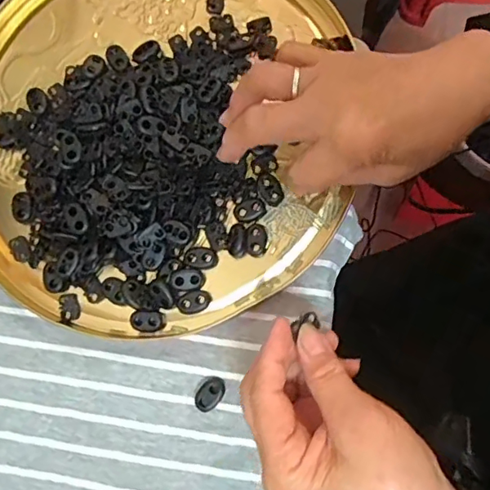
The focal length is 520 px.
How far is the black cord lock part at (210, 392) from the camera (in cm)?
33.5
